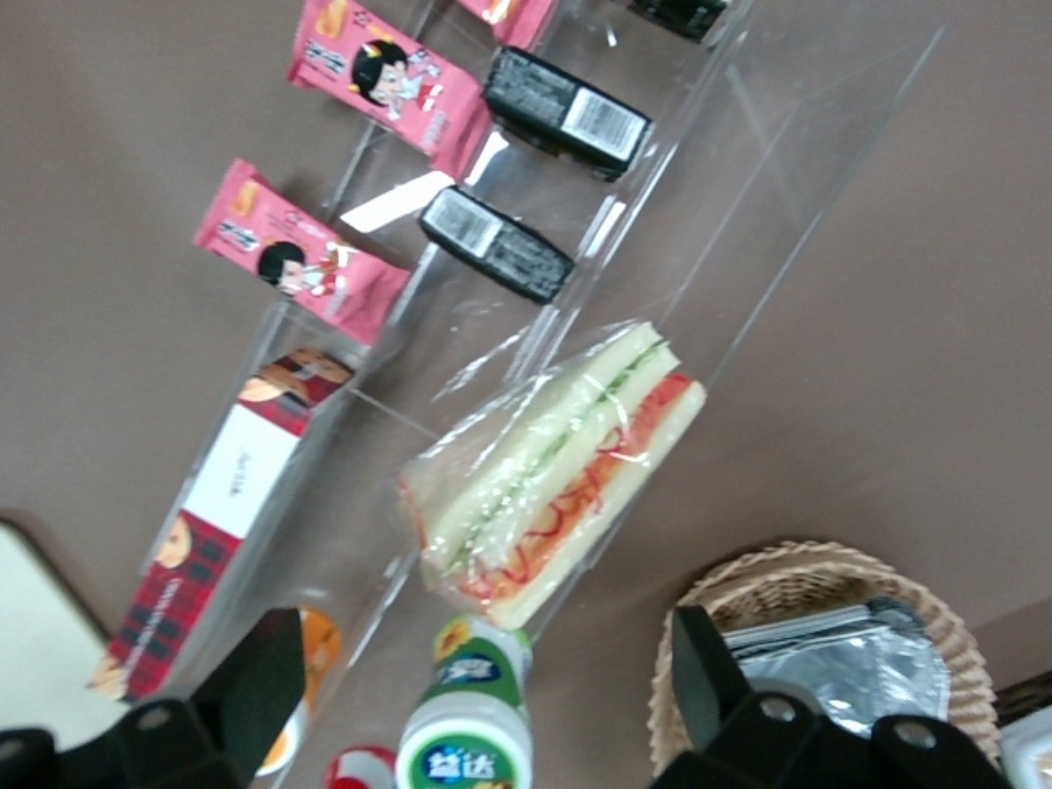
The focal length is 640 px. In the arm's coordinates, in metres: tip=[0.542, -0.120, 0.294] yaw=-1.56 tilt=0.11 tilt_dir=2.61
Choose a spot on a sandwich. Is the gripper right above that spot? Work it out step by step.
Sandwich: pixel (559, 477)
Spot straight below the gripper: (516, 507)
Error right in the picture ≈ 0.015 m
Error up in the picture ≈ 0.005 m
Picture right, in the arm's axes = (cos(yaw), sin(yaw)) = (cos(-1.56), sin(-1.56)) = (0.011, -1.000)
Picture up, in the arm's axes = (-sin(yaw), cos(yaw)) = (1.000, 0.011)
Move = error right × picture right + error up × picture up = 0.015 × (0.011, -1.000) + 0.005 × (1.000, 0.011) = (0.005, -0.015) m
New position = tip + move = (0.542, -0.120) + (0.005, -0.015) = (0.547, -0.135) m
Length of the move = √(0.005² + (-0.015)²) = 0.016 m
Lined up (within 0.02 m)? 0.016 < 0.02, so yes
